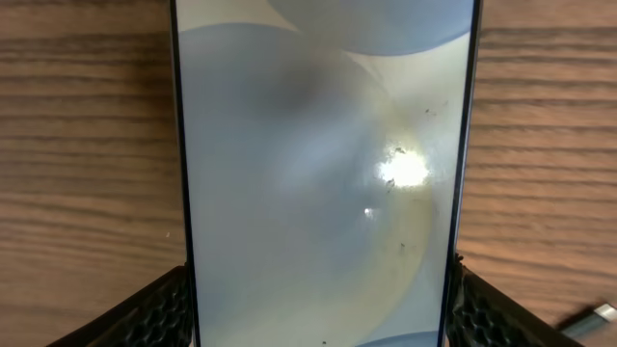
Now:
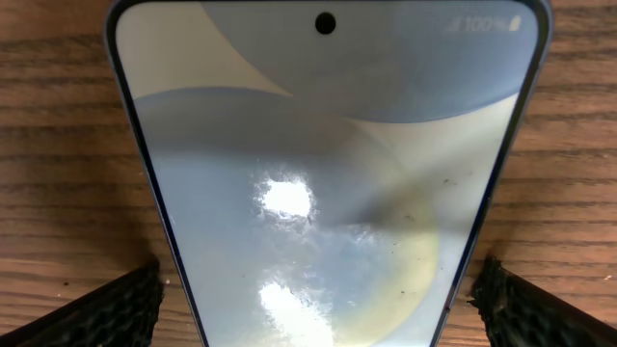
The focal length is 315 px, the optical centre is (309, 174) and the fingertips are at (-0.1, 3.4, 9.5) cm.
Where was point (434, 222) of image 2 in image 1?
[423, 153]
